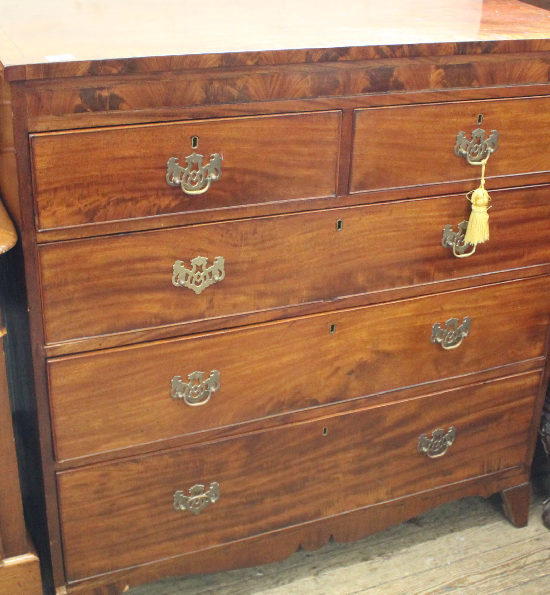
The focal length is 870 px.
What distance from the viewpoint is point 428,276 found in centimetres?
175

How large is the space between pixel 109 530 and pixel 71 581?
13 cm

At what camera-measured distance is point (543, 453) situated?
2.42m

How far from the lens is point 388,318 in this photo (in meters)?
1.76

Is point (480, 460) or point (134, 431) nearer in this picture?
point (134, 431)

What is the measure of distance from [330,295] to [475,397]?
0.49 m

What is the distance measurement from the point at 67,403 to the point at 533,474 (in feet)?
4.60

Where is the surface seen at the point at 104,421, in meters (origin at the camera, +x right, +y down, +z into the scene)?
(-0.31, 0.22, 1.58)

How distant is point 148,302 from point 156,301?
0.05ft

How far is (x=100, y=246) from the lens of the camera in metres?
1.45

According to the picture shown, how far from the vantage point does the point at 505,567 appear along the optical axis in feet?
6.73

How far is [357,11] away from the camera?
1.75 meters

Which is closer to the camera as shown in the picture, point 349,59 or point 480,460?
point 349,59

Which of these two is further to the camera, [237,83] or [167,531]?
[167,531]

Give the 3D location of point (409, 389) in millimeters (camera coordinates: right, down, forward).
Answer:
(288, 198, 1858)

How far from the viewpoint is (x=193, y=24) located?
1.58 meters

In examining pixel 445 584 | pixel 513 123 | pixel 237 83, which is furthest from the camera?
pixel 445 584

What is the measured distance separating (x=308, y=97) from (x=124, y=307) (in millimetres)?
477

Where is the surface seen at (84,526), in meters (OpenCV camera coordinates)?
(-0.36, 0.44, 1.66)

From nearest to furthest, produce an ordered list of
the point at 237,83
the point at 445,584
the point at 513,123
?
the point at 237,83
the point at 513,123
the point at 445,584

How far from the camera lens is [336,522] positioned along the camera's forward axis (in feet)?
6.30

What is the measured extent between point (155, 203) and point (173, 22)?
1.21 ft

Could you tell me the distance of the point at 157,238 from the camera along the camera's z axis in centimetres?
149
